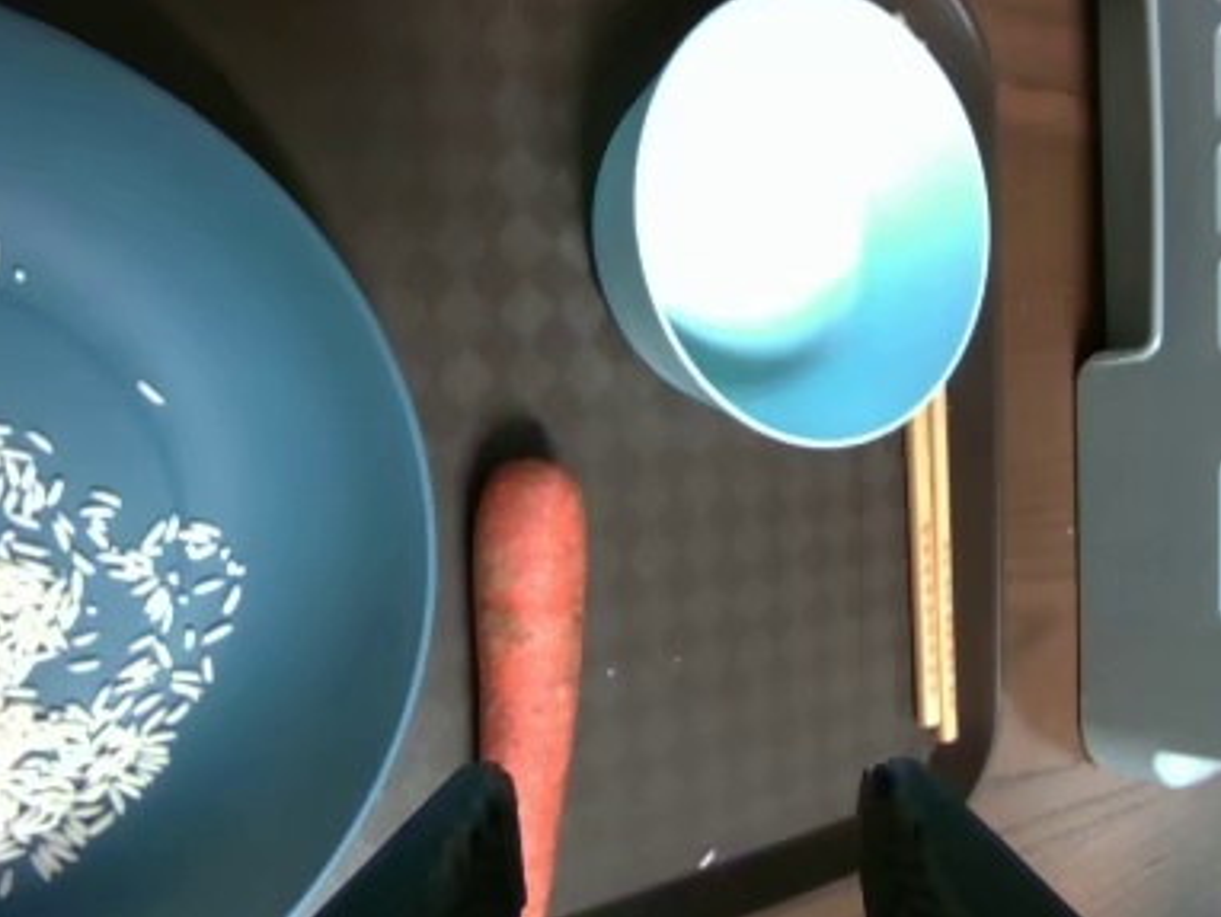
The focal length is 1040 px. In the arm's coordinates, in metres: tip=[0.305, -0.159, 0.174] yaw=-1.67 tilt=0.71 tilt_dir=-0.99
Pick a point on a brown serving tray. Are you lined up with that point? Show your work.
Brown serving tray: pixel (417, 23)
Going straight down, the gripper lands at: (272, 572)
Offset right in the image: about 0.036 m
Offset up in the image: about 0.134 m
Image right, in the arm's axes = (cos(yaw), sin(yaw)) = (cos(-1.67), sin(-1.67)) = (-0.099, -0.995)
Image up, in the arm's axes = (-sin(yaw), cos(yaw)) = (0.995, -0.099)
Move = offset right * image right + offset up * image up = 0.036 * (-0.099, -0.995) + 0.134 * (0.995, -0.099) = (0.130, -0.049) m
Goal = tip + move = (0.305, -0.159) + (0.130, -0.049) = (0.435, -0.208) m
Length of the move = sqrt(0.130^2 + (-0.049)^2) = 0.139 m
Lined up (within 0.02 m)? 0.139 >= 0.02, so no
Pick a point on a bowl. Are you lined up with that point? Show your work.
Bowl: pixel (794, 190)
Going straight down, the gripper lands at: (272, 572)
Offset right in the image: about 0.147 m
Offset up in the image: about 0.104 m
Image right, in the arm's axes = (cos(yaw), sin(yaw)) = (cos(-1.67), sin(-1.67)) = (-0.099, -0.995)
Image up, in the arm's axes = (-sin(yaw), cos(yaw)) = (0.995, -0.099)
Move = offset right * image right + offset up * image up = 0.147 * (-0.099, -0.995) + 0.104 * (0.995, -0.099) = (0.089, -0.157) m
Goal = tip + move = (0.305, -0.159) + (0.089, -0.157) = (0.394, -0.316) m
Length of the move = sqrt(0.089^2 + (-0.157)^2) = 0.180 m
Lined up (within 0.02 m)? 0.180 >= 0.02, so no
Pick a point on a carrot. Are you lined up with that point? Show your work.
Carrot: pixel (525, 560)
Going straight down, the gripper lands at: (272, 572)
Offset right in the image: about 0.056 m
Offset up in the image: about 0.001 m
Image right, in the arm's axes = (cos(yaw), sin(yaw)) = (cos(-1.67), sin(-1.67)) = (-0.099, -0.995)
Image up, in the arm's axes = (-sin(yaw), cos(yaw)) = (0.995, -0.099)
Move = offset right * image right + offset up * image up = 0.056 * (-0.099, -0.995) + 0.001 * (0.995, -0.099) = (-0.005, -0.056) m
Goal = tip + move = (0.305, -0.159) + (-0.005, -0.056) = (0.300, -0.215) m
Length of the move = sqrt((-0.005)^2 + (-0.056)^2) = 0.056 m
Lined up (within 0.02 m)? 0.056 >= 0.02, so no
